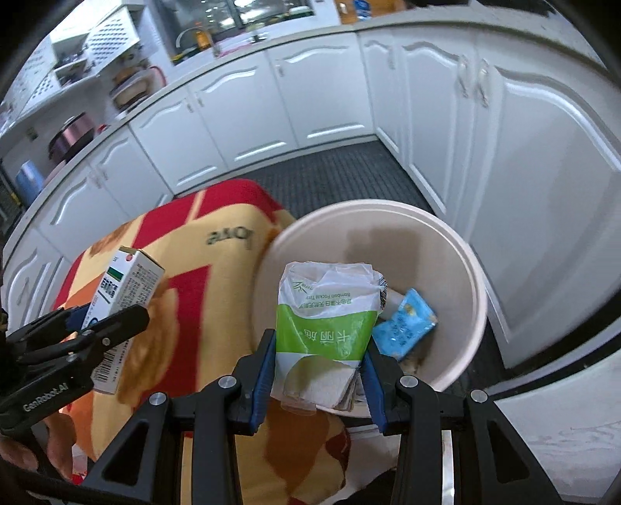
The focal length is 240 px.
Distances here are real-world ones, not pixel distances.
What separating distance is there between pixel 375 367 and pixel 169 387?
0.547ft

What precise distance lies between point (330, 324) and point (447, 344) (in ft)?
0.800

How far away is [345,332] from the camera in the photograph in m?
0.101

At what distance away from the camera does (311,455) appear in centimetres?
27.6

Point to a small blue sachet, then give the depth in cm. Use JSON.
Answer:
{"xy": [404, 330], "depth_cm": 35.5}

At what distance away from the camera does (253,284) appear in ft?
0.801

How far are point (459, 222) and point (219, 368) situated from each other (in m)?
0.717

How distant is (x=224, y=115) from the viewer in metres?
1.038

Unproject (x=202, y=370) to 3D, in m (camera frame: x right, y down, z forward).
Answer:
(-0.084, 0.072, 0.159)

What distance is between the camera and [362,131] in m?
1.201

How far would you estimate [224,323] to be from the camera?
184 mm

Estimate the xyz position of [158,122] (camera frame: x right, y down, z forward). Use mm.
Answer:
(-886, -887, 955)

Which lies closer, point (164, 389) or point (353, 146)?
point (164, 389)

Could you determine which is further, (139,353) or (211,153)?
(211,153)

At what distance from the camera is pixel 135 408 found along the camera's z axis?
147 mm

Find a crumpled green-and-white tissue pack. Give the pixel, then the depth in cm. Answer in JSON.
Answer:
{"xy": [326, 330], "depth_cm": 10.2}

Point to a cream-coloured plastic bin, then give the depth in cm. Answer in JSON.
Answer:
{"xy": [472, 307], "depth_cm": 20.7}

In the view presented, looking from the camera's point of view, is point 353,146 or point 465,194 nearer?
point 465,194

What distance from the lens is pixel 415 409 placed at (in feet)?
0.198

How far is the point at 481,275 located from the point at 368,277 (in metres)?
0.180
